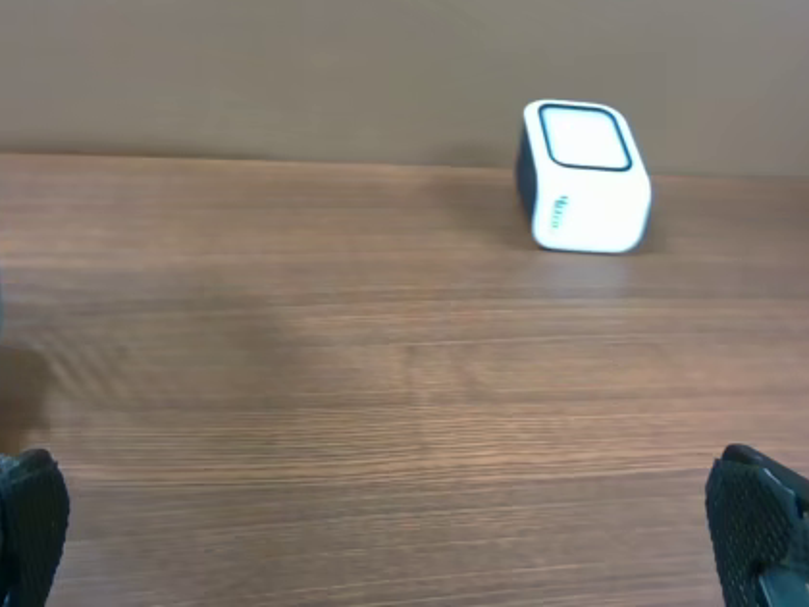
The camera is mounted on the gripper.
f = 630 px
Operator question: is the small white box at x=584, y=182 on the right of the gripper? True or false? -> True
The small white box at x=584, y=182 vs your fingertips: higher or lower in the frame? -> In the frame, the small white box at x=584, y=182 appears higher than the fingertips.
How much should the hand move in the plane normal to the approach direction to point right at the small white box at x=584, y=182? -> It's 14.9 cm to the right and 8.6 cm down.
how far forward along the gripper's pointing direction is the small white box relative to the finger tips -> The small white box is 39.3 cm ahead.
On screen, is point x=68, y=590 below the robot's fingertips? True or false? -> True.
